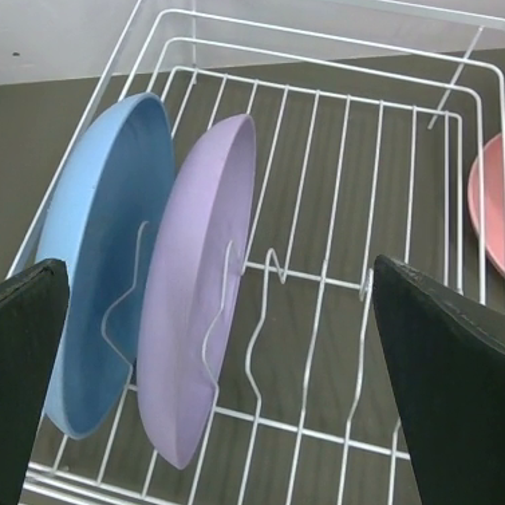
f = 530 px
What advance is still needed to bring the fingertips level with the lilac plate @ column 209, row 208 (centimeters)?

6.4 cm.

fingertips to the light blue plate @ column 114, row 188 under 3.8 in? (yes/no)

No.

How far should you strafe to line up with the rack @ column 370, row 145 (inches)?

Right by 5.5 in.

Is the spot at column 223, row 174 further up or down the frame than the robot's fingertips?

Up.

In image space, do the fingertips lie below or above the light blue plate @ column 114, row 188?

Below.

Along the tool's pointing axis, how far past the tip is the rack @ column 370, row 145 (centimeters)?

27.2 cm.

